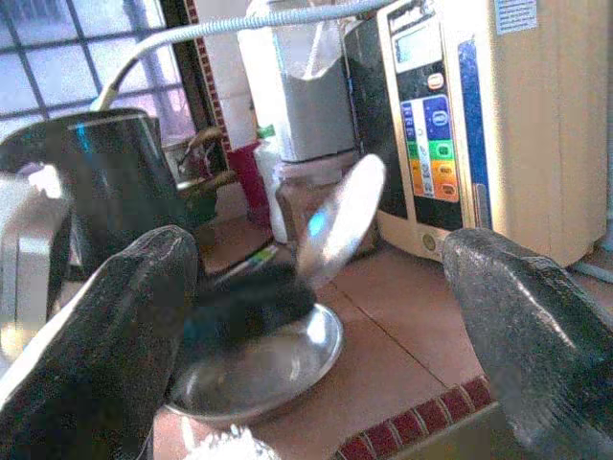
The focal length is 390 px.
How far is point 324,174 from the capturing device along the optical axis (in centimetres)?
48.4

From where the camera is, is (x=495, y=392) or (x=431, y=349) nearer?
(x=495, y=392)

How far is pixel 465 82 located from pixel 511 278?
287mm

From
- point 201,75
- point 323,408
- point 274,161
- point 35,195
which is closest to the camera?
point 35,195

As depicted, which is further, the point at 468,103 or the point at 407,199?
the point at 407,199

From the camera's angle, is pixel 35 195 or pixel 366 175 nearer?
pixel 35 195

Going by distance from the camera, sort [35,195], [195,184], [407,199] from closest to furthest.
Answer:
[35,195] < [407,199] < [195,184]

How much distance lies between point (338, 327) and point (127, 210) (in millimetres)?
303

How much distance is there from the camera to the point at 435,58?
333mm

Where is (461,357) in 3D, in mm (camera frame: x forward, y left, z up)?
(301, -124, -106)

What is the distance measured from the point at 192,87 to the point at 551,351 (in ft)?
3.520

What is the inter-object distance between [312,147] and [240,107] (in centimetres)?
56.4

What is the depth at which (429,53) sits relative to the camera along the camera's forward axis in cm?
33.8

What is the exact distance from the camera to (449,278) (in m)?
0.098

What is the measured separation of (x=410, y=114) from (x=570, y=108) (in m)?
0.135

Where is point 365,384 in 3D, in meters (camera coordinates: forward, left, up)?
(0.297, -0.047, -0.125)

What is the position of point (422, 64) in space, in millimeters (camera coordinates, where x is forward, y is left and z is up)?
(350, -109, 147)

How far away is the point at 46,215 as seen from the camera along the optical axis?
134 millimetres

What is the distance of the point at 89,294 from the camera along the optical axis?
6.6 centimetres

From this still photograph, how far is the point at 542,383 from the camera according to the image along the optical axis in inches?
2.51

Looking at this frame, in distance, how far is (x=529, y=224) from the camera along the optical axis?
1.068 ft

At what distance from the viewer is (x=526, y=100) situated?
0.302 meters

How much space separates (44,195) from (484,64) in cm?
29.9
